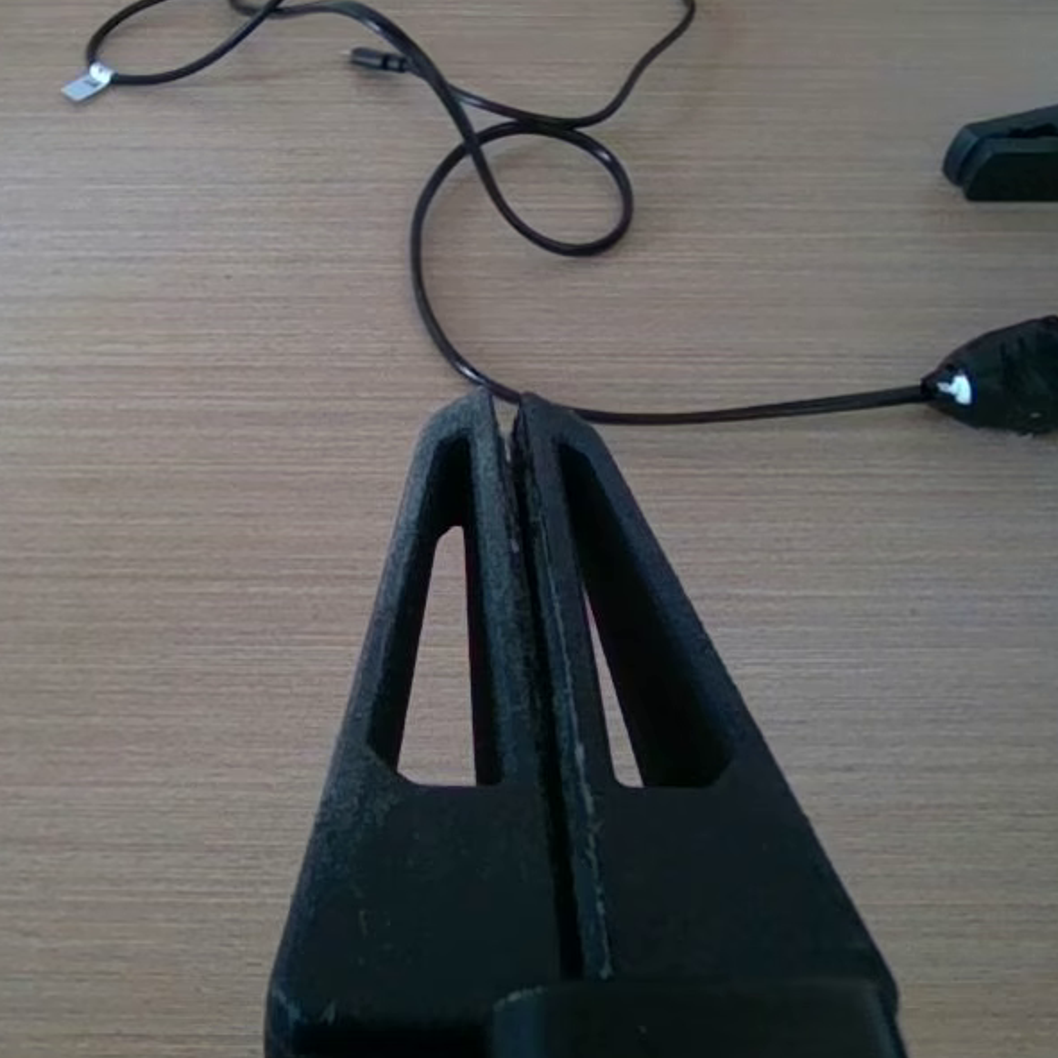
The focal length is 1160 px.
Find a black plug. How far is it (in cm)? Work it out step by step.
Position in the image: (1014, 383)
Endpoints: (1008, 326), (1039, 432)
Apparent span = √((1039 − 1008)² + (432 − 326)²) = 110 px
True span ≈ 3.2 cm
Depth = focal length × true span ÷ apparent span = 1160 × 3.2 ÷ 110 = 33.7 cm
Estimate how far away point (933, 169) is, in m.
0.402
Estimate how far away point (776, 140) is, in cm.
41.0
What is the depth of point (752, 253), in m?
0.381
